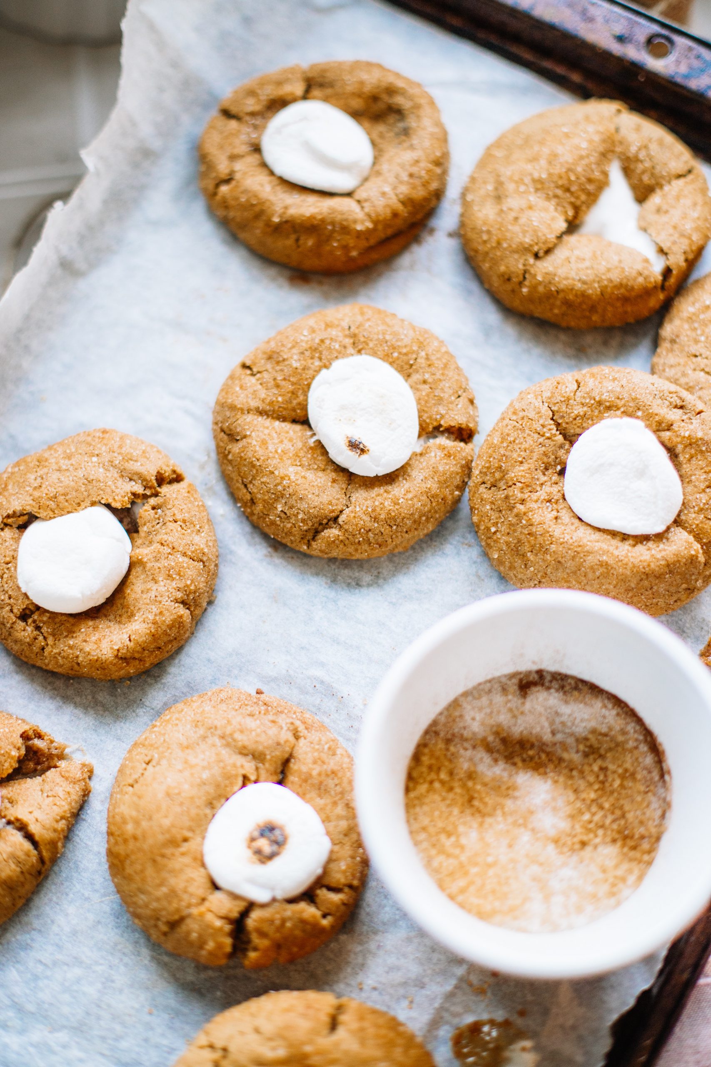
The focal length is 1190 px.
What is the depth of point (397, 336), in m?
0.33
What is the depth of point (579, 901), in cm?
26.9
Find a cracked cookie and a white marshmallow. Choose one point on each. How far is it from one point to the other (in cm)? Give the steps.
Cracked cookie: at (188, 808), depth ≈ 28.8 cm
White marshmallow: at (265, 844), depth ≈ 28.2 cm
Gap across the image ≈ 2.1 cm
Depth gap = 28.8 - 28.2 = 0.6 cm
Distance = sqrt(gap across the image^2 + depth gap^2) = sqrt(2.1^2 + 0.6^2) = 2.2 cm
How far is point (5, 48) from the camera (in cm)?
37.4
